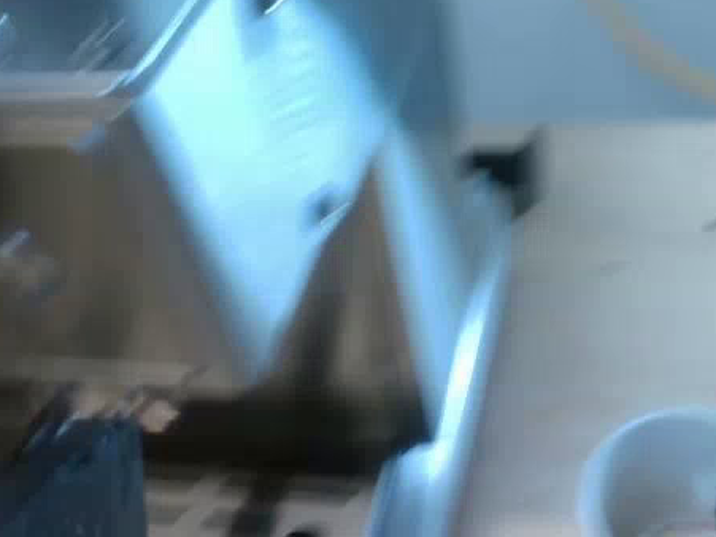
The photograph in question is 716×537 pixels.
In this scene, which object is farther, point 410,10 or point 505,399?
point 505,399

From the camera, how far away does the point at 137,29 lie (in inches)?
8.33

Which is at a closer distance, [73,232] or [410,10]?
[73,232]

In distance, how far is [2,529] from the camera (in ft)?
0.260

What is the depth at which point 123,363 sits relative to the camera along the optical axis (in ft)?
0.908

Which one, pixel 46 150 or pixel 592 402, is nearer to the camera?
pixel 46 150

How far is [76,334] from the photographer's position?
0.271 metres

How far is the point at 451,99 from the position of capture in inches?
17.73

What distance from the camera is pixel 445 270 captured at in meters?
0.460

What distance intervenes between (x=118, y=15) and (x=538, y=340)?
0.386 meters

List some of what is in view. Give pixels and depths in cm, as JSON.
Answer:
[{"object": "pale mug", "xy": [651, 502], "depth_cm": 42.6}]

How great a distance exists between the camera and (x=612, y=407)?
513 millimetres

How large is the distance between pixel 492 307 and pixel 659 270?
11.2cm

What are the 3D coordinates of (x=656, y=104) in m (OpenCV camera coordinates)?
(0.287, -0.158, 0.918)

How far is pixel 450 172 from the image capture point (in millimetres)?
455

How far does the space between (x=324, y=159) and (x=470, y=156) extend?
33.7 centimetres

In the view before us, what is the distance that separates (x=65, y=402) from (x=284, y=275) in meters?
0.126

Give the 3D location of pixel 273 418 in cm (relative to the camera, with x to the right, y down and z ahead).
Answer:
(-4.1, 7.4, 48.3)
